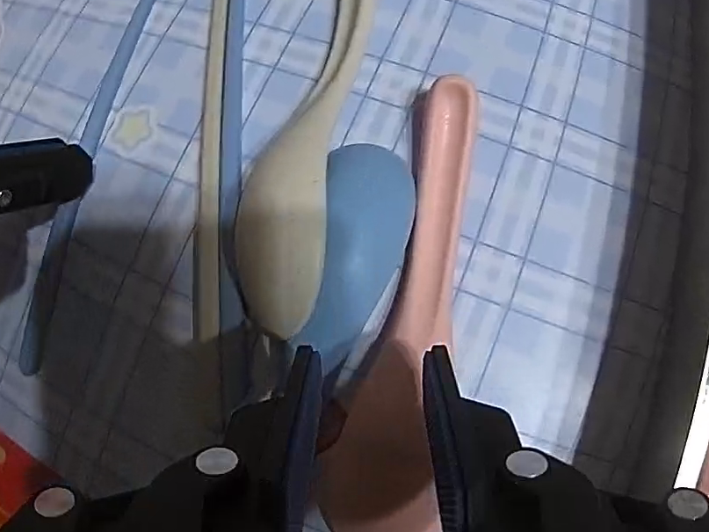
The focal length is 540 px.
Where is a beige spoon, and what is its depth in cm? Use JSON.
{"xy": [281, 218], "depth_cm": 14.3}
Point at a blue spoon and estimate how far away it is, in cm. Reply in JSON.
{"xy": [369, 182], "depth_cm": 16.0}
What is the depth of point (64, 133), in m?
0.185
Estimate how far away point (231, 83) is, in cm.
18.2
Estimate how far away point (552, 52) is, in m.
0.182
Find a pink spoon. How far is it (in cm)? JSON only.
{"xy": [373, 484], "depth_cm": 13.8}
